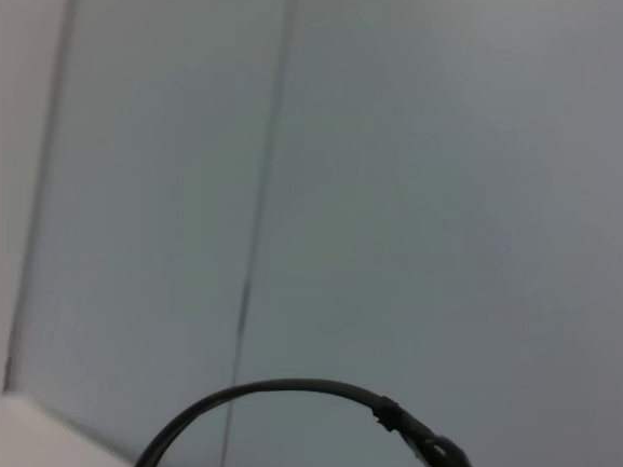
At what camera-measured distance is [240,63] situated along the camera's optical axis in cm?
60.9

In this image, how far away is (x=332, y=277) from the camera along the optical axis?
0.52 metres

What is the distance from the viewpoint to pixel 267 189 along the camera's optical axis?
574 mm

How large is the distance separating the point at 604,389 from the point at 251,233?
0.32 metres

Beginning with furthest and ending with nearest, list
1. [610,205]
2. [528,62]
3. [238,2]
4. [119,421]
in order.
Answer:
[119,421] > [238,2] > [528,62] > [610,205]

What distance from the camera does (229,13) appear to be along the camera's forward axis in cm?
62.3

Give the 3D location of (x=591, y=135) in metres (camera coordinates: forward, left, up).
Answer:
(0.389, -0.165, 0.058)

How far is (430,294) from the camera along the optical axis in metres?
0.45

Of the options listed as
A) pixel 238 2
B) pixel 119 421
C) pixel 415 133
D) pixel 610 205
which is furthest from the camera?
pixel 119 421

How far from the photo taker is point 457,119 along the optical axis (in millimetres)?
451

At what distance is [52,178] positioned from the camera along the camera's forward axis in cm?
80.0

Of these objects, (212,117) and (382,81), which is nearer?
(382,81)

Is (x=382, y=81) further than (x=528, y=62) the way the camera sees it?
Yes

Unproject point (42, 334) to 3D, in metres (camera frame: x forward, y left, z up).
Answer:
(0.787, 0.321, -0.121)

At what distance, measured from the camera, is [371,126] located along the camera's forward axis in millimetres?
501

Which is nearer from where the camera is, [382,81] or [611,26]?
[611,26]

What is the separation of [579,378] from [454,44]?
0.24 metres

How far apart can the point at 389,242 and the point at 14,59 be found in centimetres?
53.7

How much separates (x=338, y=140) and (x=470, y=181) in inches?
4.91

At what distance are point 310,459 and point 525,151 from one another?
0.937 ft

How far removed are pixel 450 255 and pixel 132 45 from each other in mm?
456

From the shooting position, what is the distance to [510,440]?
0.41 meters

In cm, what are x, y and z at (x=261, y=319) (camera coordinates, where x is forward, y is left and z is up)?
(56.5, 4.3, -7.5)
